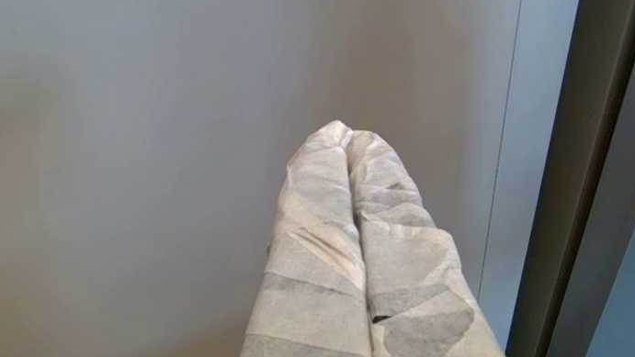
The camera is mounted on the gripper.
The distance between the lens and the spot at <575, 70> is 56.3 centimeters.
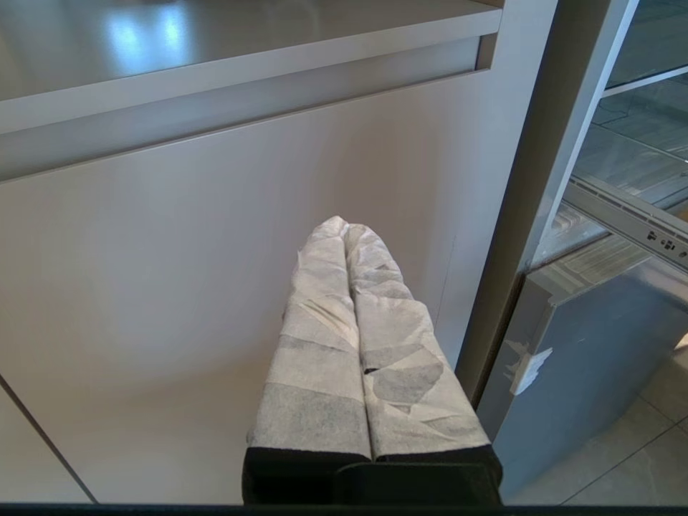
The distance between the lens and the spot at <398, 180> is 44.1 centimeters.
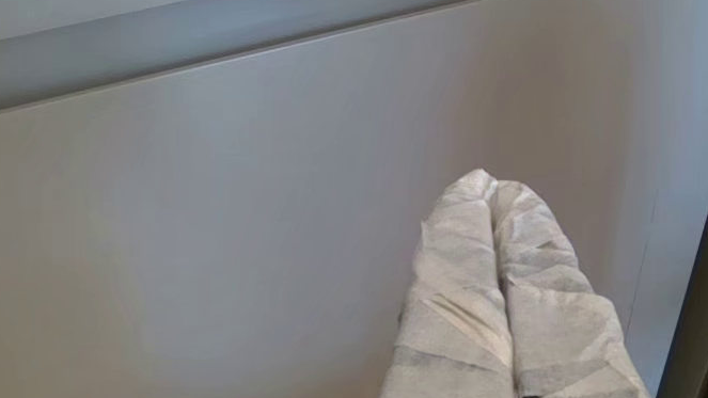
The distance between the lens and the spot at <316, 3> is 32.4 centimeters.
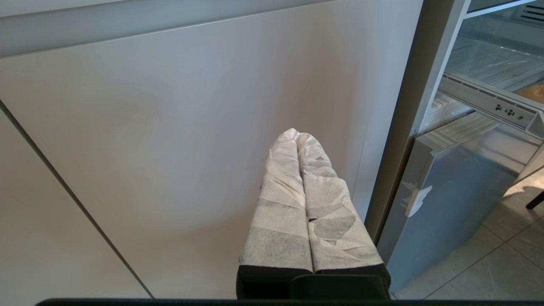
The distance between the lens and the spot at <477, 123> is 59.8 centimeters.
